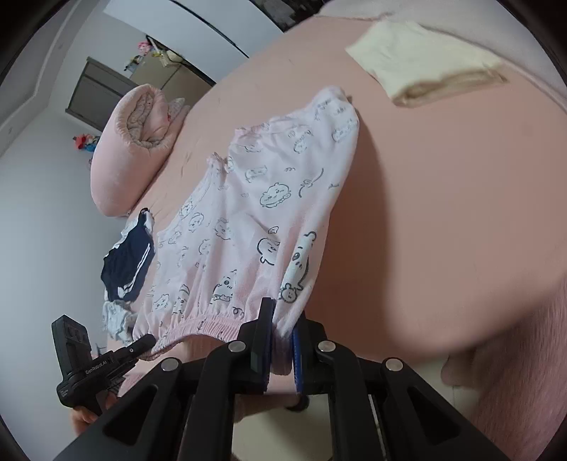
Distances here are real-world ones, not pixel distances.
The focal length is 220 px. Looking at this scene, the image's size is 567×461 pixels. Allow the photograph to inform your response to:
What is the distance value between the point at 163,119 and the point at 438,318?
1177 mm

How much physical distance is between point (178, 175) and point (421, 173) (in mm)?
617

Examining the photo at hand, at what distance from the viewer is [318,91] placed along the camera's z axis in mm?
267

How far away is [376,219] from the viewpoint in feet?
0.514

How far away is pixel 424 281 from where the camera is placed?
0.119 meters

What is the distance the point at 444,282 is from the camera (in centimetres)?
10.9

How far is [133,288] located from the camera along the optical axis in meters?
0.509

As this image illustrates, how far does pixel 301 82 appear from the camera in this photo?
31.0 cm

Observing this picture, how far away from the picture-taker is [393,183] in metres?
0.155

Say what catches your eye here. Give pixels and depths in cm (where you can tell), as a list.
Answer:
- folded cream garment (425,60)
- rolled pink quilt (130,142): 65.5 cm

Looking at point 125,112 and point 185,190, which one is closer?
point 185,190

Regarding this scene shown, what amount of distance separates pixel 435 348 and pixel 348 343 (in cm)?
6.2

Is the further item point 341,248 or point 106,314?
point 106,314

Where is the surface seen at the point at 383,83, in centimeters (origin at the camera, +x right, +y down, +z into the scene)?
(11.4, -17.9, 17.8)

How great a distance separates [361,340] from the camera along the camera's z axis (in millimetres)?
134

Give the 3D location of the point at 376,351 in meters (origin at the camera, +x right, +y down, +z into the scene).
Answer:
(0.063, 0.072, 0.123)

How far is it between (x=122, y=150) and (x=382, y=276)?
0.982 metres

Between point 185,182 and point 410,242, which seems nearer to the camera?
point 410,242
